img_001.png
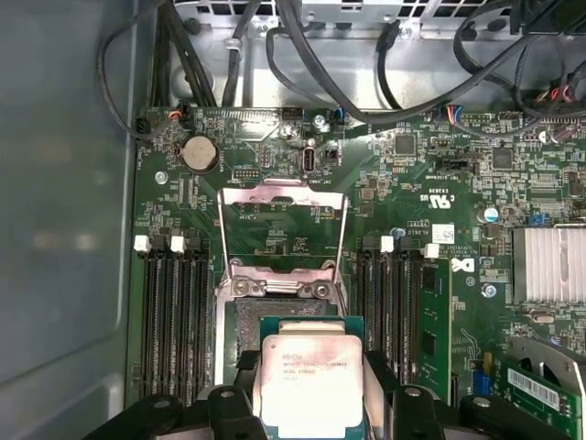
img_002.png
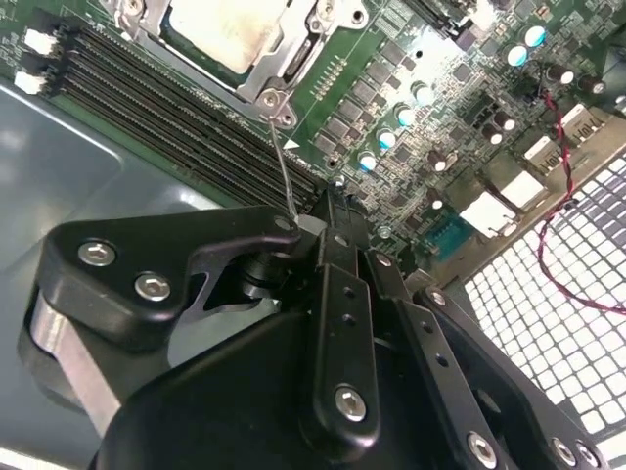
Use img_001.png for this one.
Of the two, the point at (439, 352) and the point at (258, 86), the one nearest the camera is the point at (439, 352).
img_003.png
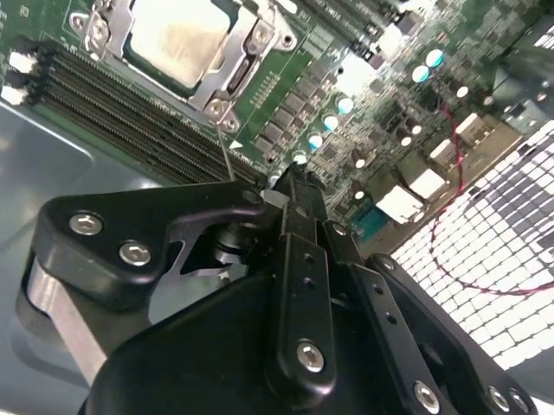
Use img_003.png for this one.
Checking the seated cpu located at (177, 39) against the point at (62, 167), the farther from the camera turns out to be the point at (62, 167).
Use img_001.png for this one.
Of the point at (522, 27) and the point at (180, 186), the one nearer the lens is the point at (522, 27).
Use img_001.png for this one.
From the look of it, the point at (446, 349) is eighteen centimetres from the camera.
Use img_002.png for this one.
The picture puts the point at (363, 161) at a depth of twenty centimetres.
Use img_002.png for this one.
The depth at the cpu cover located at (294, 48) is seventeen centimetres.
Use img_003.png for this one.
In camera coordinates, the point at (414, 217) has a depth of twenty centimetres.
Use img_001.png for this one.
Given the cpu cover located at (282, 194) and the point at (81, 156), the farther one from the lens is the cpu cover located at (282, 194).
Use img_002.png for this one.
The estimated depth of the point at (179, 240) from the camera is eight centimetres.
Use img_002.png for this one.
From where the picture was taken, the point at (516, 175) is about eighteen centimetres away.
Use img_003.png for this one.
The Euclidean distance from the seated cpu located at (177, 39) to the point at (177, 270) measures thirteen centimetres.
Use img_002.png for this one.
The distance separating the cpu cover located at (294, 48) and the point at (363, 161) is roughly six centimetres.
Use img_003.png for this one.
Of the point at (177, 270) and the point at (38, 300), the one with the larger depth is the point at (177, 270).
